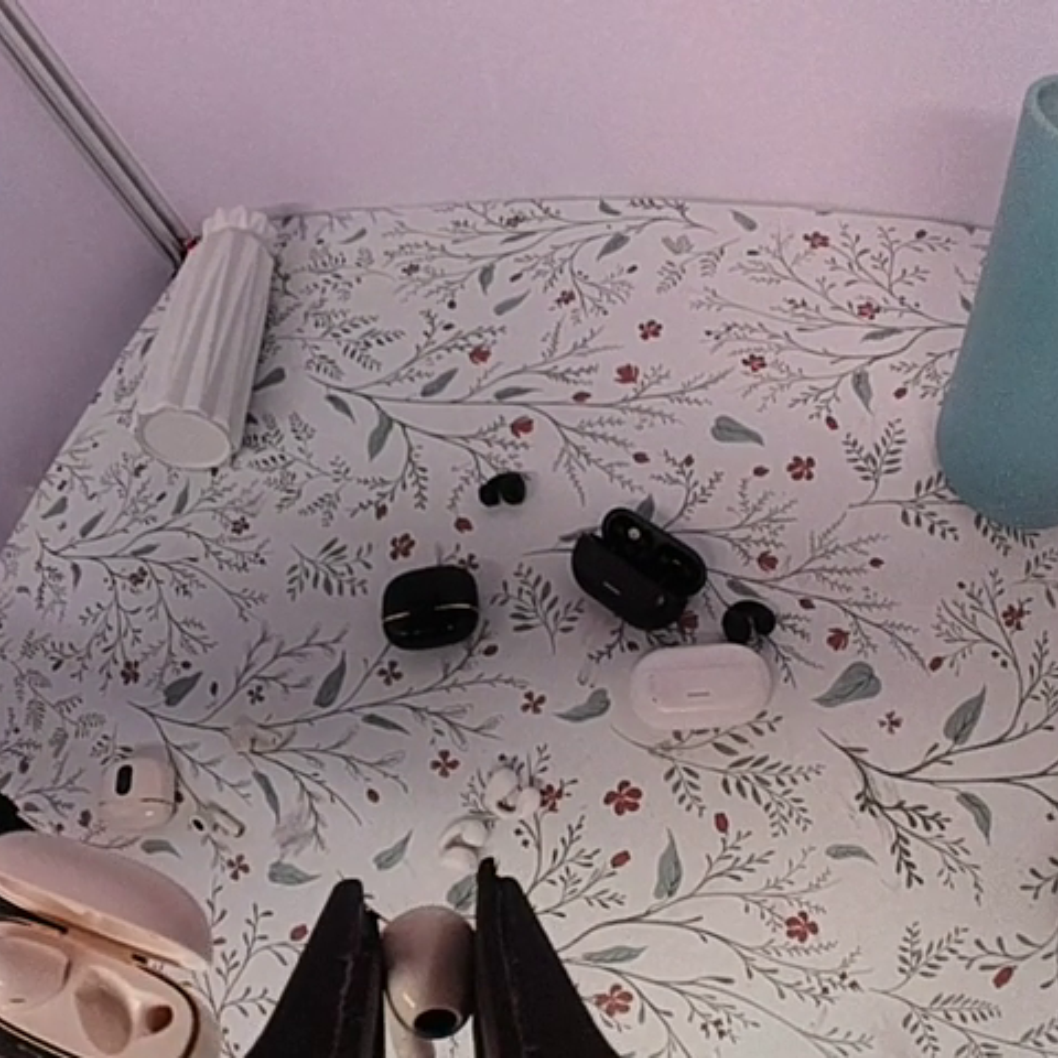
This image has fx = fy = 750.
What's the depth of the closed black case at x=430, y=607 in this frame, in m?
Estimated at 0.393 m.
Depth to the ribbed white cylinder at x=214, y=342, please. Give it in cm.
It's 52.1 cm away.
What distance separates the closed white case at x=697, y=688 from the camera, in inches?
Somewhere near 12.5 in.
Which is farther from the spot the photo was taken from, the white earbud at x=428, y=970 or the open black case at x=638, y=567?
I think the open black case.
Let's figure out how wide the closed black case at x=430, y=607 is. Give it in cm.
Roughly 5.3 cm.
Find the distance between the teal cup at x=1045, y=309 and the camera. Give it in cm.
Looks like 21.0 cm.
